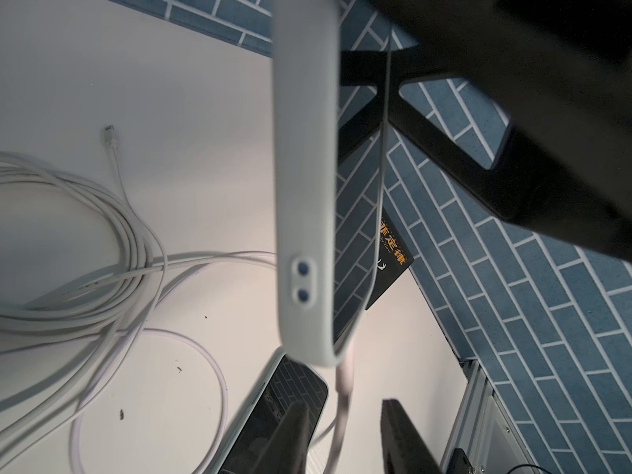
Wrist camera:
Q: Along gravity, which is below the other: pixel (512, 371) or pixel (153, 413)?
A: Pixel (153, 413)
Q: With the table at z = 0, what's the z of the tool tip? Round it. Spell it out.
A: Nineteen centimetres
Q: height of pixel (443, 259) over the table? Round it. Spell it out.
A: Five centimetres
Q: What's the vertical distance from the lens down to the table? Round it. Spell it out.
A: Twenty-seven centimetres
